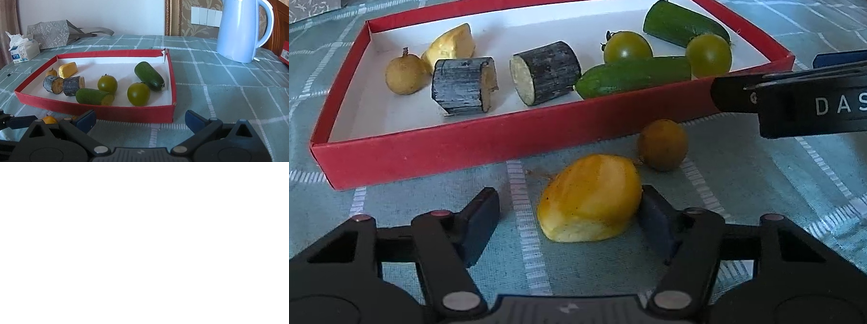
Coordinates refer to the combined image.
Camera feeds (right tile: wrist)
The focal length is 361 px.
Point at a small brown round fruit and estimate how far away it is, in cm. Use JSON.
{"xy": [662, 144], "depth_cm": 17.7}
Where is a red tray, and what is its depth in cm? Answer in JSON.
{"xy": [475, 140], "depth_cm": 17.6}
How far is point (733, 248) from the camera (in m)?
0.09
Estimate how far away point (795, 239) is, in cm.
7.6
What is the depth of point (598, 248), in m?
0.15
